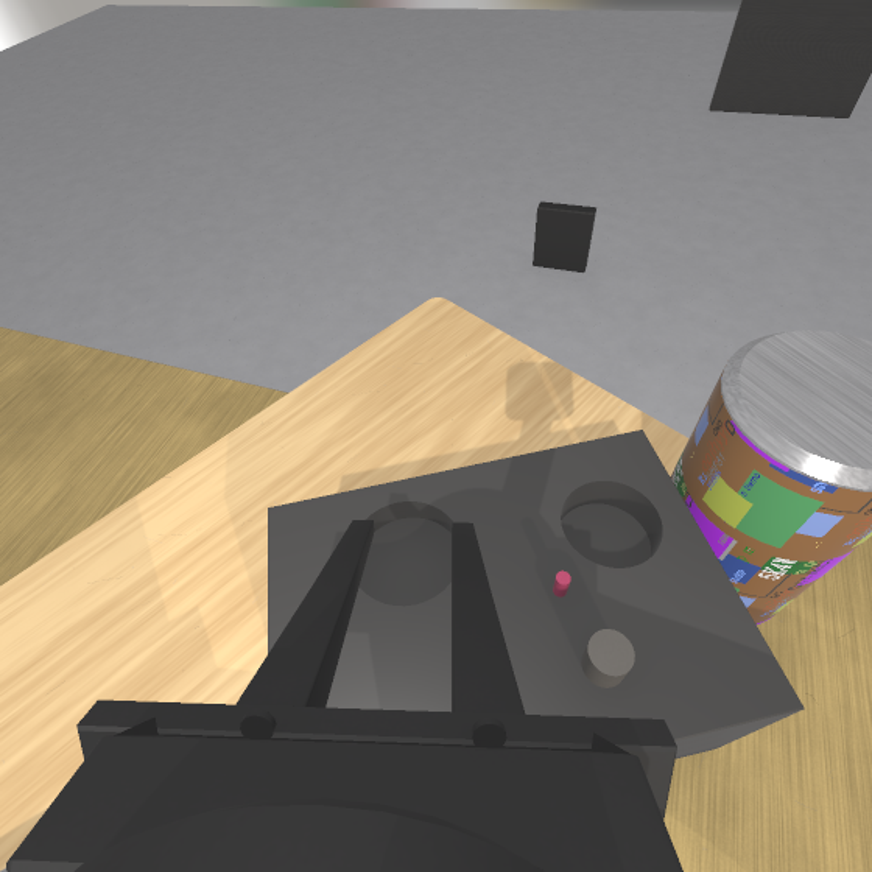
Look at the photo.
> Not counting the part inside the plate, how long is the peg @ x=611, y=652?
0.013 m
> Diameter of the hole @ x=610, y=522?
0.036 m
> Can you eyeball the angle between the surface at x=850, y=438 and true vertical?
90 degrees
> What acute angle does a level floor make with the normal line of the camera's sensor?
52 degrees
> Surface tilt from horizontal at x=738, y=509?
90 degrees
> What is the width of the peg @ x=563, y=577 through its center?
0.005 m
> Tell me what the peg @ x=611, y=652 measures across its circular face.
0.013 m
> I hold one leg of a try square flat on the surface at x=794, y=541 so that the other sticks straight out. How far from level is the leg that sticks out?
0 degrees
